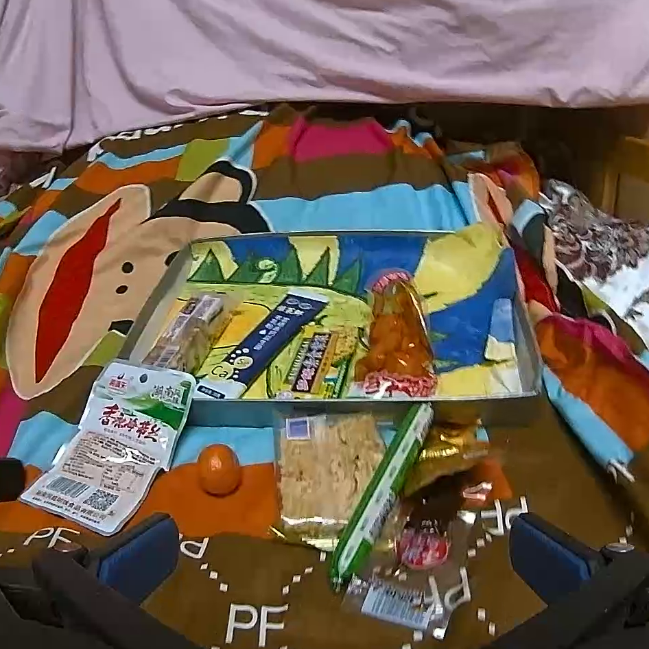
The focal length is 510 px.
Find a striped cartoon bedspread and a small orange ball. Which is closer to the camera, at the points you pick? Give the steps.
Striped cartoon bedspread: pixel (77, 278), depth ≈ 53.1 cm
Small orange ball: pixel (219, 468), depth ≈ 34.0 cm
Depths: 34.0 < 53.1
Answer: small orange ball
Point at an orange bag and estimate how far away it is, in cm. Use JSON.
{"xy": [397, 339], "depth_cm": 41.2}
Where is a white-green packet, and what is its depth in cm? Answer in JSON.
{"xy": [119, 446], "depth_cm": 37.3}
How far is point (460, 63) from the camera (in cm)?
59.3
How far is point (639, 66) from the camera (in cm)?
50.1
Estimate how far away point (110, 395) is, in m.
0.40
